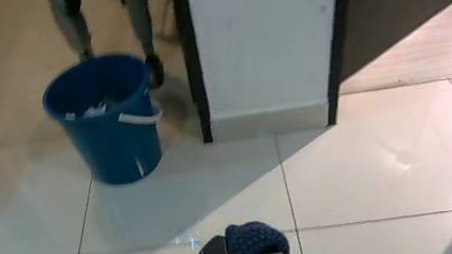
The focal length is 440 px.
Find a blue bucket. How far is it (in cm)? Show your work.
Pixel: (118, 140)
Edge pixels: (75, 145), (148, 91)
Size in the image = √((148 − 75)² + (145 − 91)²) = 91 px
Real size ≈ 22.1 cm
Depth = focal length × real size ÷ size in the image = 440 × 22.1 ÷ 91 = 106.9 cm
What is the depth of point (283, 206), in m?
1.027
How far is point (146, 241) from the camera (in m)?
1.018
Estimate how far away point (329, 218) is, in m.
0.992
